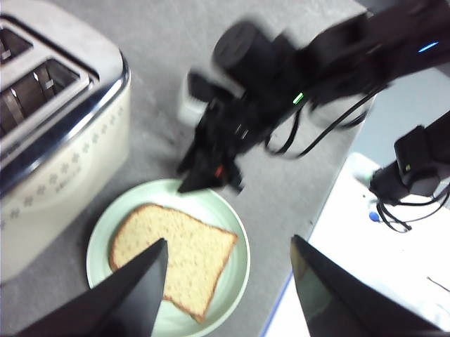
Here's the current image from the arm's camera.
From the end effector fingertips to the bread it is 322mm.
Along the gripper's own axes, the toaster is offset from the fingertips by 162mm left, 39mm up and 217mm forward.
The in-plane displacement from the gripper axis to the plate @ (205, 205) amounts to 37mm left and 143mm down.
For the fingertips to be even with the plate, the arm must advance 314mm.
